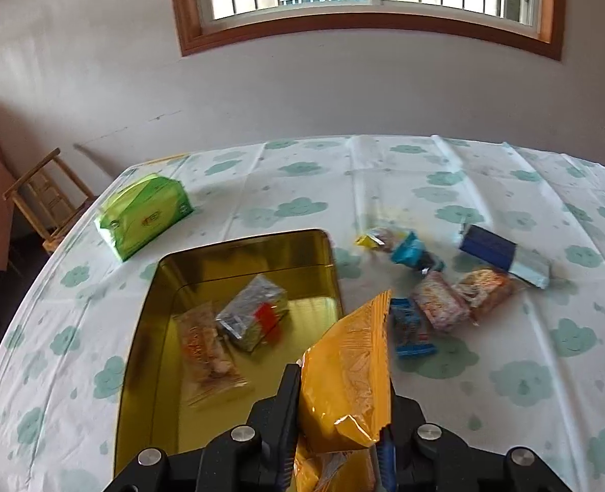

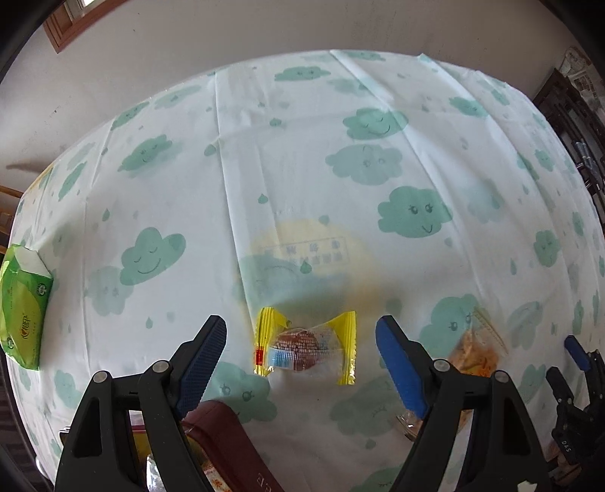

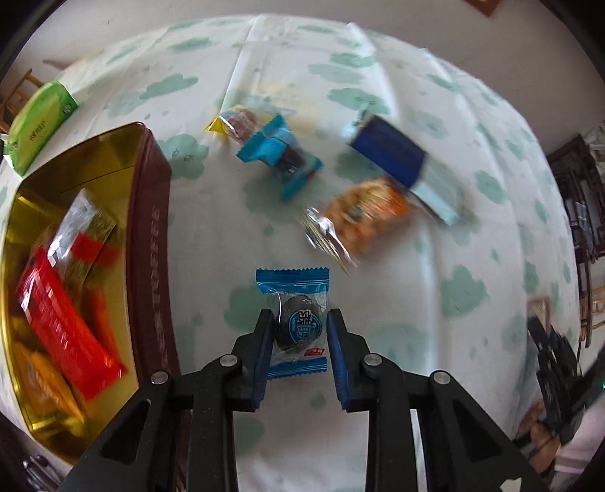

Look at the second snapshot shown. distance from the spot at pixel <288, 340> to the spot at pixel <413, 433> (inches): 4.6
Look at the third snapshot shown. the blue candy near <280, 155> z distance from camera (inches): 5.4
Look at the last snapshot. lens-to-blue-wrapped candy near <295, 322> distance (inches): 4.3
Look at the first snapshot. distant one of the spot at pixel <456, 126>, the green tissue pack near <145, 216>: spot at pixel <456, 126>
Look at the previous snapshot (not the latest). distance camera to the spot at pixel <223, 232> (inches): 6.2
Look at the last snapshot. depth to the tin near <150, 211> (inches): 4.5
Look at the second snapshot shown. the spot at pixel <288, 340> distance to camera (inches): 4.6
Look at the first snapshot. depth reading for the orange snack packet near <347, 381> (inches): 3.3
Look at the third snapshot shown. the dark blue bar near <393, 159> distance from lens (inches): 6.0
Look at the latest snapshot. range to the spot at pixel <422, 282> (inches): 6.3
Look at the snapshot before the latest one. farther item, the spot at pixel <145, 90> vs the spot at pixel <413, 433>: spot at pixel <145, 90>
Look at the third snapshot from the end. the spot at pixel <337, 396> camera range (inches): 3.2
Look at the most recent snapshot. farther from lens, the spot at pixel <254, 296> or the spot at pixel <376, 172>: spot at pixel <376, 172>
